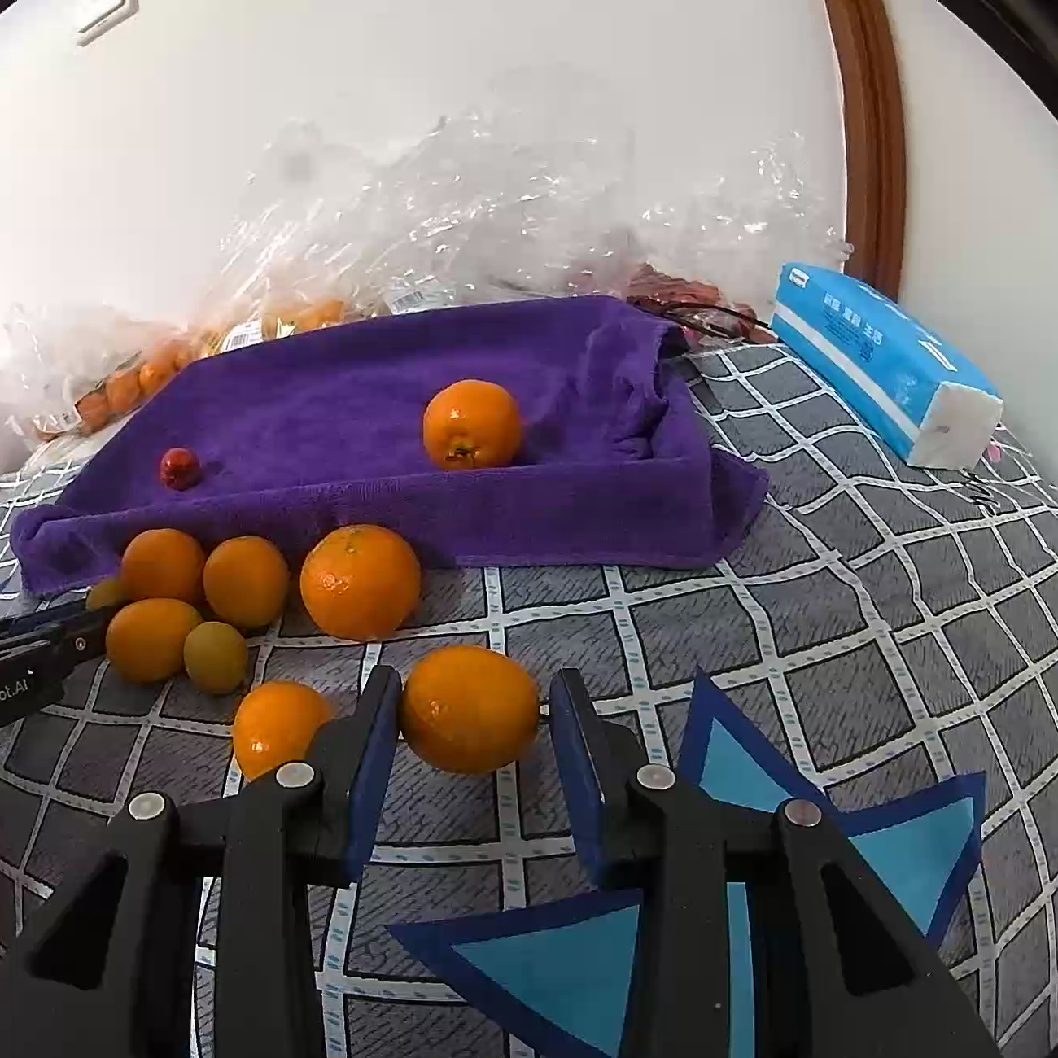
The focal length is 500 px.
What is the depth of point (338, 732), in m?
0.089
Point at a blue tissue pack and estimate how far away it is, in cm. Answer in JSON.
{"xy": [881, 362], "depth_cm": 18.6}
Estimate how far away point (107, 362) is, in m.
0.343
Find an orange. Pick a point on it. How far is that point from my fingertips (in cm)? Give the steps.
Where the fingertips would meet: pixel (480, 691), depth: about 12.9 cm
Orange: pixel (469, 708), depth: about 10.5 cm
Ahead = object depth - fingertip depth = 10.5 - 12.9 = -2.4 cm
Right of the fingertips: about -0.2 cm
Down from the fingertips: about -0.3 cm
Distance = sqrt(ahead^2 + right^2 + down^2) = sqrt((-2.4)^2 + (-0.2)^2 + (-0.3)^2) = 2.4 cm
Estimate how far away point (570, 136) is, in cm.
22.2
